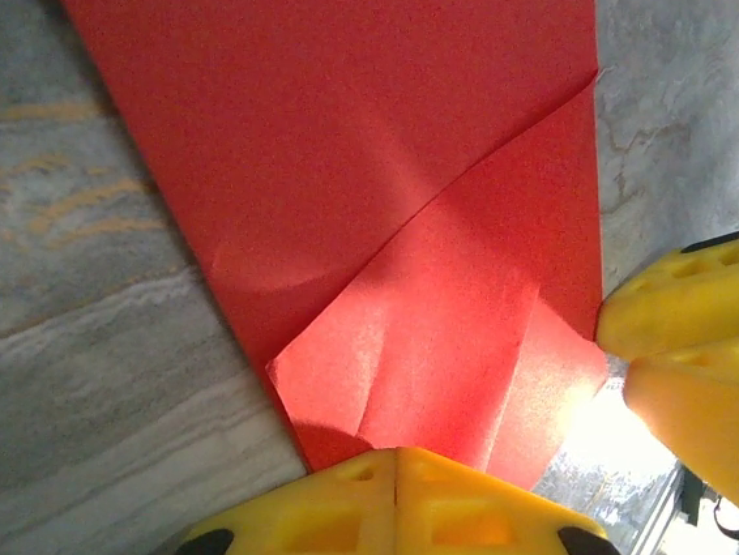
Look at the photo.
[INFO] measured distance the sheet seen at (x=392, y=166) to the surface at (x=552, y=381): 85 mm
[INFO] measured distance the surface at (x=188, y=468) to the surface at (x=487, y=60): 78 mm
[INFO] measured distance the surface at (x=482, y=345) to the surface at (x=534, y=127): 45 mm
